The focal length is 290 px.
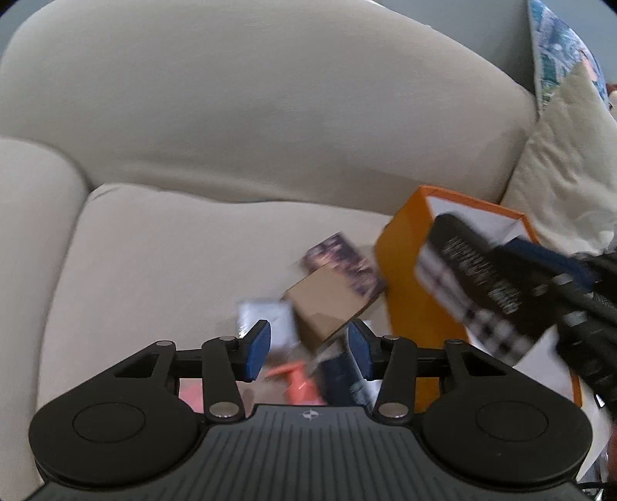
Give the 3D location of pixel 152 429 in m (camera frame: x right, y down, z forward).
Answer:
(-0.034, 0.039, 0.047)

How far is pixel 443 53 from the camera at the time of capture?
0.281 meters

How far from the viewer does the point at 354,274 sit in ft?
0.869

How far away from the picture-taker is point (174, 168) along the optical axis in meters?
0.338

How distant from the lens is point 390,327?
292mm

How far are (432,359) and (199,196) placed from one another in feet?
1.149

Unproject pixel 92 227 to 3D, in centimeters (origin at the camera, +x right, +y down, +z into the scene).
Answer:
(-25.8, -3.3, 27.2)

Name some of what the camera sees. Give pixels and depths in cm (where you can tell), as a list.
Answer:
- clear plastic box (267, 315)
- flat plaid-patterned case (469, 285)
- orange box (409, 270): 27.6 cm
- beige sofa seat (174, 262): 27.9 cm
- patterned cushion (560, 48)
- brown cardboard box (328, 305): 23.8 cm

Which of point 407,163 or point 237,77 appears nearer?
point 237,77

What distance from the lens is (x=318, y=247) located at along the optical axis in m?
0.298

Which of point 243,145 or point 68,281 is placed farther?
point 243,145

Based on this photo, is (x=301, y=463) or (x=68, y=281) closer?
(x=301, y=463)

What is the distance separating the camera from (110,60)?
22.9 centimetres

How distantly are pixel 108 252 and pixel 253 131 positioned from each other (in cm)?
22.4

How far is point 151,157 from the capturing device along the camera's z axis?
1.059ft

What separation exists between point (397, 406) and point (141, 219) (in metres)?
0.332

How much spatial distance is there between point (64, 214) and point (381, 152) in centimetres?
43.1

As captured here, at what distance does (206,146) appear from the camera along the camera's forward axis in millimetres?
326
